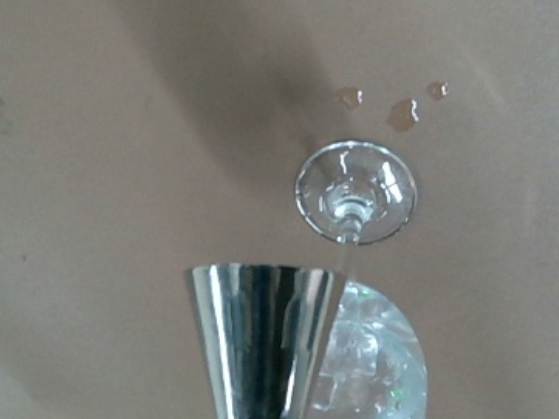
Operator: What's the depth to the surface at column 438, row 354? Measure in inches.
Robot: Approx. 16.1 in
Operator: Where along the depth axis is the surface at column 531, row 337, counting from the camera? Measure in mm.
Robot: Approx. 387 mm
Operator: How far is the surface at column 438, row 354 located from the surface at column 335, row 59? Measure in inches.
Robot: Approx. 8.7 in
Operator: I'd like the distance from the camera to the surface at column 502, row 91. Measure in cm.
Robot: Approx. 30.2 cm
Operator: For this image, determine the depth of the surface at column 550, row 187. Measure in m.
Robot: Approx. 0.325 m
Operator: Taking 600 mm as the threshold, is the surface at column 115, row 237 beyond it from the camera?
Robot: No
